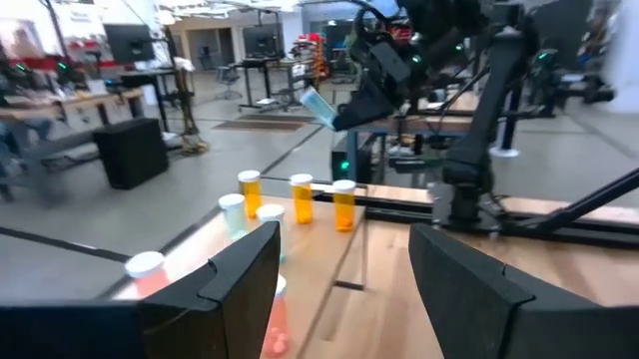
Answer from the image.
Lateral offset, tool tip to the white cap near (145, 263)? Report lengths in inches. 6.0 left
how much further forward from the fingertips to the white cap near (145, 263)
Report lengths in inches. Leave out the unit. 4.9
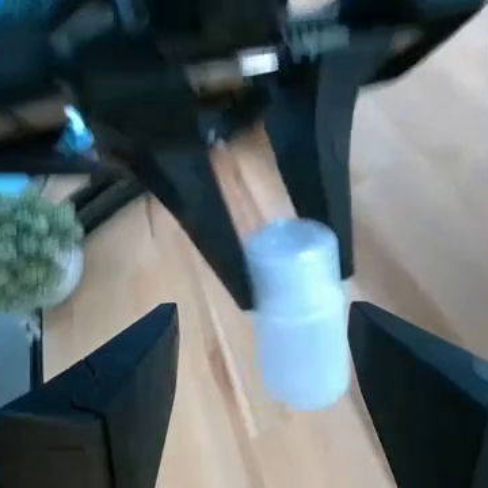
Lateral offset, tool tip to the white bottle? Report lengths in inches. 0.5 right
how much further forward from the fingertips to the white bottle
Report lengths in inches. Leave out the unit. 0.9
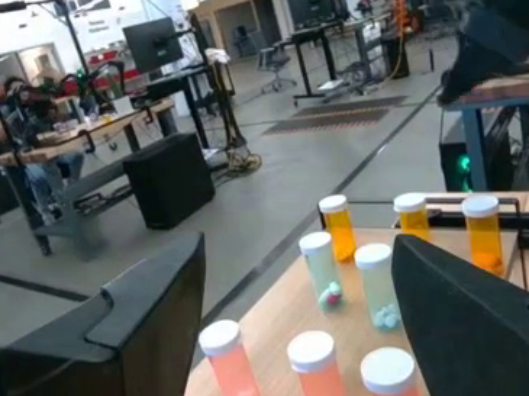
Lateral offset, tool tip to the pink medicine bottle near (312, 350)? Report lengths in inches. 0.6 right
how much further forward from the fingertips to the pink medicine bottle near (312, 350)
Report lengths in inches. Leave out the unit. 4.4
